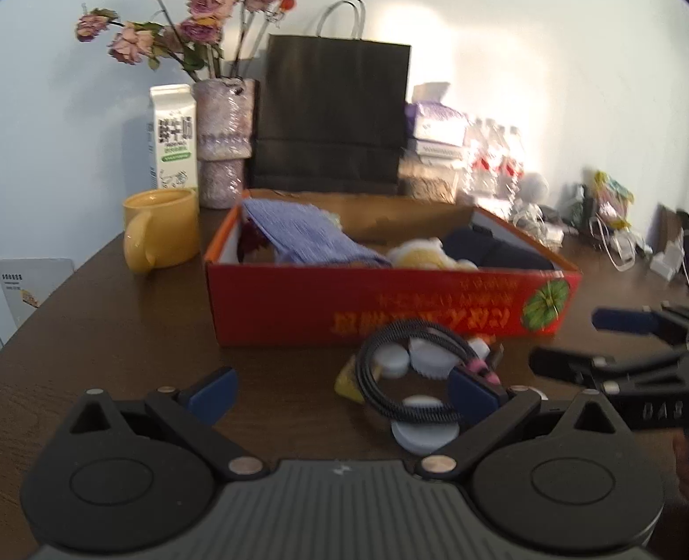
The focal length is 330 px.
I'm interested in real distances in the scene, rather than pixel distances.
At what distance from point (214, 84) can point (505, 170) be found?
2.025 feet

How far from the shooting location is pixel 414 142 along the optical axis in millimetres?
520

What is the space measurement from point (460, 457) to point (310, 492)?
0.106 ft

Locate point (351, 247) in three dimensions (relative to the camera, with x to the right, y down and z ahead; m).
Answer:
(0.006, -0.026, 0.272)

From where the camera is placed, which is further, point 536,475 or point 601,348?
point 601,348

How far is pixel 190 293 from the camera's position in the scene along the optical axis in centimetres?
30.7

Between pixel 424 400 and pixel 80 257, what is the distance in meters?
0.915

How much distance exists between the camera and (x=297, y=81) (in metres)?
0.493

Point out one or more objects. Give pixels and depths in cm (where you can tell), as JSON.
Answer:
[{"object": "black paper bag", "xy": [332, 117], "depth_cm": 52.4}, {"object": "milk carton", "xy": [174, 134], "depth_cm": 44.8}, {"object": "purple cloth", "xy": [310, 240], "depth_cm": 27.0}, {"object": "red cardboard box", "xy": [389, 297], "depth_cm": 23.5}, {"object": "coiled black cable", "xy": [409, 327]}, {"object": "yellow mug", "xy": [162, 232], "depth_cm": 32.6}]

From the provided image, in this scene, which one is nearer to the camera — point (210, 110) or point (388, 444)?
point (388, 444)

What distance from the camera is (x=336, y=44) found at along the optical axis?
1.546 feet

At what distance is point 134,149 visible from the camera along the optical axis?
1.937ft

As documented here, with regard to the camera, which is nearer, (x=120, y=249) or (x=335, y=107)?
(x=120, y=249)

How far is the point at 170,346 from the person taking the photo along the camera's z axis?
0.232 metres

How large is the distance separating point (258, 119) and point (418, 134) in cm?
27.8

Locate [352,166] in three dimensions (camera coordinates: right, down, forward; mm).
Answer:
(14, -202, 562)

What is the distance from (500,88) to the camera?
60.6 cm

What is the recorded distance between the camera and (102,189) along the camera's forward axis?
2.020 ft
